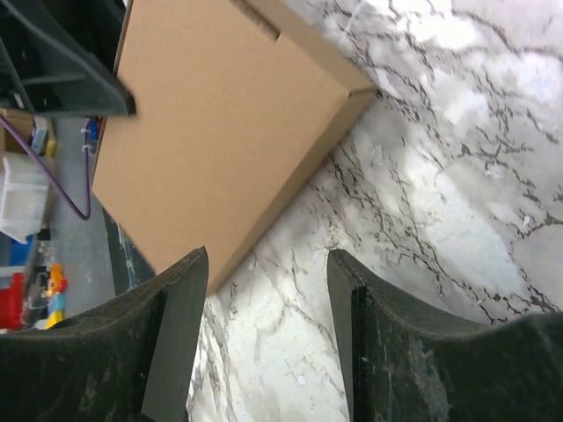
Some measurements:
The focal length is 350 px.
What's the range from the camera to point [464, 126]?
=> Somewhere near 146 millimetres.
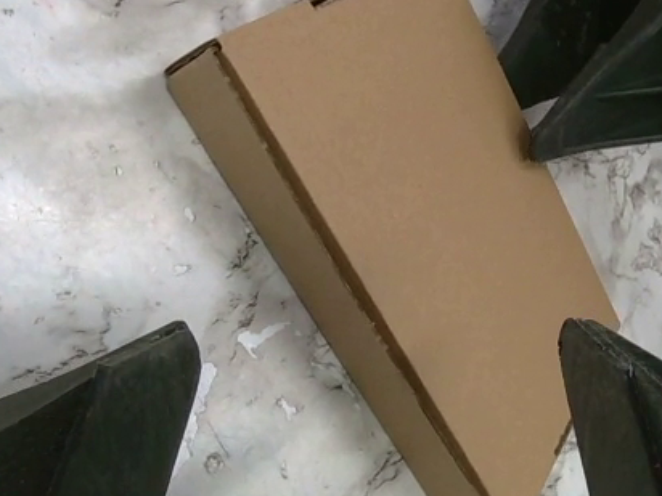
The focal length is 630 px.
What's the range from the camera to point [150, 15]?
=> Somewhere near 202 millimetres.
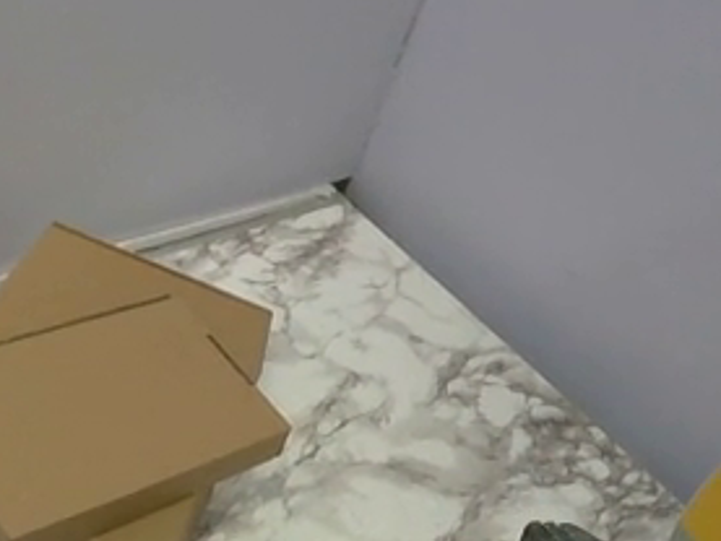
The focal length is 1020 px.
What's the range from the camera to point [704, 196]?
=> Somewhere near 859 millimetres.
